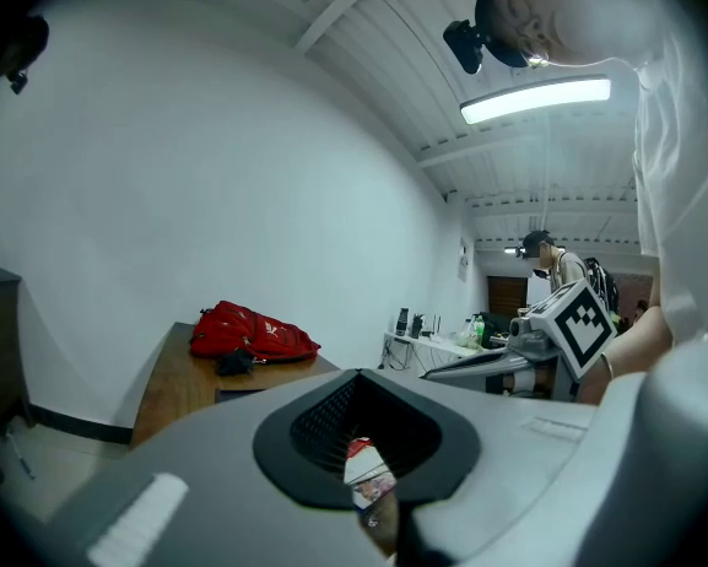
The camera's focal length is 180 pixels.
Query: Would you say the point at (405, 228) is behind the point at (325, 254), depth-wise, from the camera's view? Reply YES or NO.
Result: YES
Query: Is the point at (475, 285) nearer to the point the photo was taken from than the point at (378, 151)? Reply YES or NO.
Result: NO
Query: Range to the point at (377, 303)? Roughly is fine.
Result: roughly 1.5 m
